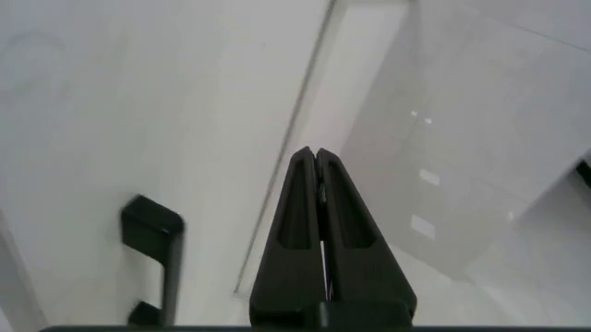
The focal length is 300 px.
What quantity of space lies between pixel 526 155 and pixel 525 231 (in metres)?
0.73

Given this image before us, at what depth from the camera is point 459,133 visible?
0.91 metres

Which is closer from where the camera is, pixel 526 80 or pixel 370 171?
pixel 526 80

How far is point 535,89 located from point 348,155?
1.848 ft

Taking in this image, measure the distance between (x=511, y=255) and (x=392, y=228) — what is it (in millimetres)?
517

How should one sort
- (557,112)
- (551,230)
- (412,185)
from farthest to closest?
(551,230) → (412,185) → (557,112)

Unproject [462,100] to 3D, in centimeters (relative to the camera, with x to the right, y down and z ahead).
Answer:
(48.9, -19.5, 86.7)

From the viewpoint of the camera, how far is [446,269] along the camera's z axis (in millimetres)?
1071

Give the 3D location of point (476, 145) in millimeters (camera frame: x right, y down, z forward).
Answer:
(551, -66, 903)

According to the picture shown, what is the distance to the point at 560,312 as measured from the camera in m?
1.05

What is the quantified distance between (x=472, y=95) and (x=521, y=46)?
156 millimetres

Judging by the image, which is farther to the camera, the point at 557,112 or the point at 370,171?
the point at 370,171

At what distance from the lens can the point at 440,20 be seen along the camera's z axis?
2.645 feet

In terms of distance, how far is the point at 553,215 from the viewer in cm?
153.6

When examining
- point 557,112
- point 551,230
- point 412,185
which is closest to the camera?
point 557,112

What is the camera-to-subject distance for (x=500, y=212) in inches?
37.74

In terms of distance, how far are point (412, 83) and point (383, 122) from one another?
151 mm

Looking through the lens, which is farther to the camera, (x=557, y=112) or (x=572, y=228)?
(x=572, y=228)

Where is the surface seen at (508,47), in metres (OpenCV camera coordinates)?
(0.556, -0.310, 0.769)

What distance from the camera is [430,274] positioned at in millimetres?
1037

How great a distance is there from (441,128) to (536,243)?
33.77 inches

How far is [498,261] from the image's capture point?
1169 millimetres

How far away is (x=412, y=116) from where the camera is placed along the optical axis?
946mm
